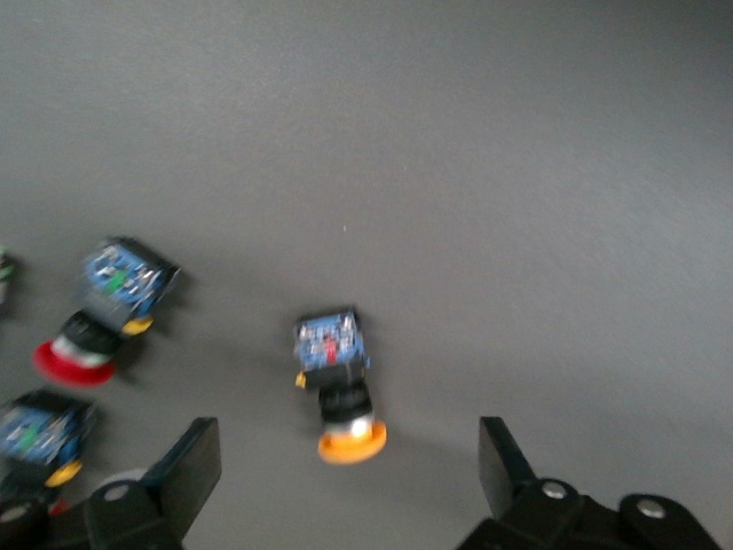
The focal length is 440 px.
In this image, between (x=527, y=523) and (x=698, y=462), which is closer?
(x=527, y=523)

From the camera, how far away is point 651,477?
27.4 centimetres

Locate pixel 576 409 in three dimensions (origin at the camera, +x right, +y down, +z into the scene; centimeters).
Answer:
(12.6, 8.1, 26.8)

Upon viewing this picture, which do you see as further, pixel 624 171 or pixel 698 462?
pixel 698 462

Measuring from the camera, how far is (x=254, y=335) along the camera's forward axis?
0.26 m

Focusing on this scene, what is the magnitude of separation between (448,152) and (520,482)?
18.4 centimetres

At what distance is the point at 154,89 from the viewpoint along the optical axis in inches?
9.67

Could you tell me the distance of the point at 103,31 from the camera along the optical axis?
24.2cm

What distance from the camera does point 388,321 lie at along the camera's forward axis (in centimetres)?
26.2

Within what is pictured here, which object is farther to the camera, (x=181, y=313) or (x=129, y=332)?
(x=181, y=313)

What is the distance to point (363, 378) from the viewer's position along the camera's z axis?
24.4 cm

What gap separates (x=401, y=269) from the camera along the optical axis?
10.14 inches

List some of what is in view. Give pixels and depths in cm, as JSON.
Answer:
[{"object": "yellow-capped button", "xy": [340, 384], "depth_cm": 23.6}]

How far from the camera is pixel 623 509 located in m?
0.10

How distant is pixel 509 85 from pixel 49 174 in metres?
0.27

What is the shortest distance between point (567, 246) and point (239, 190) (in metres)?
0.19

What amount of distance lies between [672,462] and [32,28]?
0.45 metres

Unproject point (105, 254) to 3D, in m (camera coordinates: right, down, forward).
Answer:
(-0.137, -0.011, 0.229)
